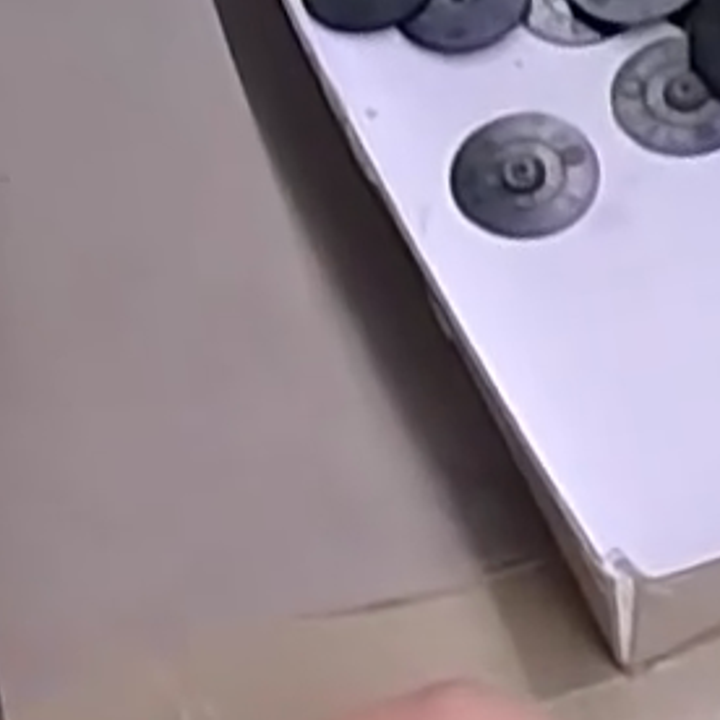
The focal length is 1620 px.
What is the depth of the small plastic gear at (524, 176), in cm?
30.2
